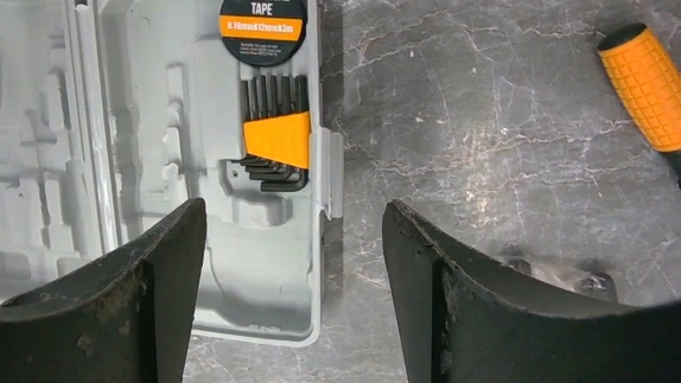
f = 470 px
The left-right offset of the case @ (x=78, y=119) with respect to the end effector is 12 centimetres left.
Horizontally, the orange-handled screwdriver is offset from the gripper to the right.
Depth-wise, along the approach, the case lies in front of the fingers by 10 centimetres.
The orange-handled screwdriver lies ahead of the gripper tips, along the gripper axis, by 6 centimetres.
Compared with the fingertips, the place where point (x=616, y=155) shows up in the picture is higher.
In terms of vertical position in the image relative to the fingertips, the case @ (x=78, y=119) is further up.
